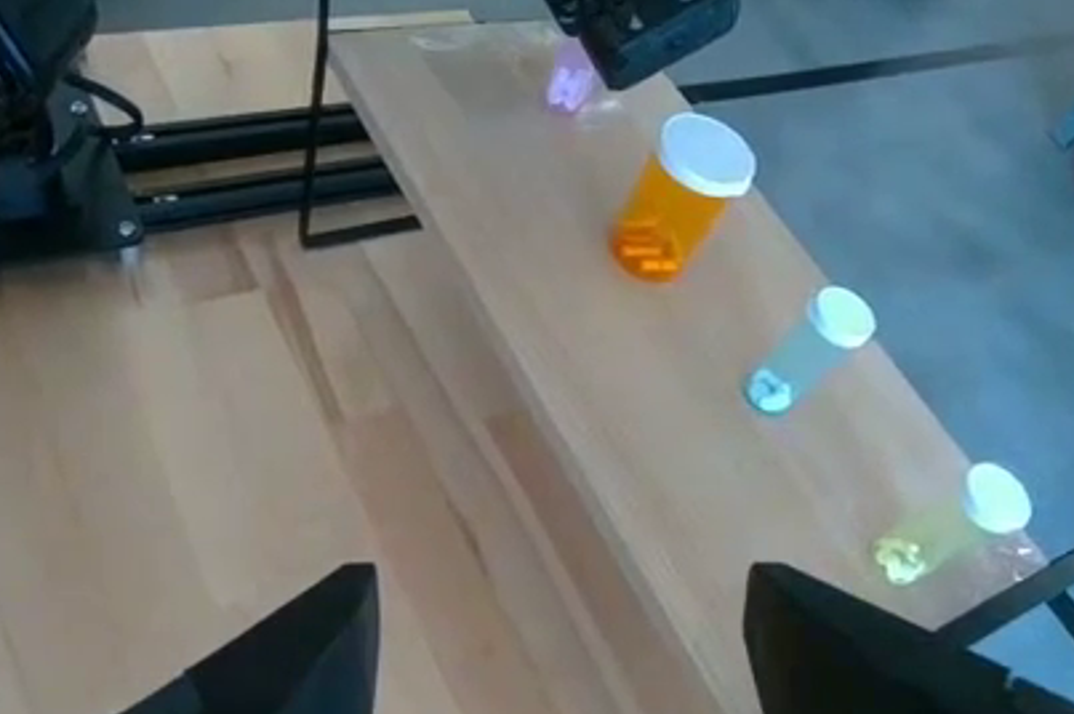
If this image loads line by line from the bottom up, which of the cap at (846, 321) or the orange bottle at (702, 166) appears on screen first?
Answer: The cap
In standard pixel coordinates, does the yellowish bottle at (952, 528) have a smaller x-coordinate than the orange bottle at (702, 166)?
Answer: No
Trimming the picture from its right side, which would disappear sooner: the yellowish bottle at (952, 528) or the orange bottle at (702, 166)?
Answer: The yellowish bottle
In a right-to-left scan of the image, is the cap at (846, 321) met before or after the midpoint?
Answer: Before
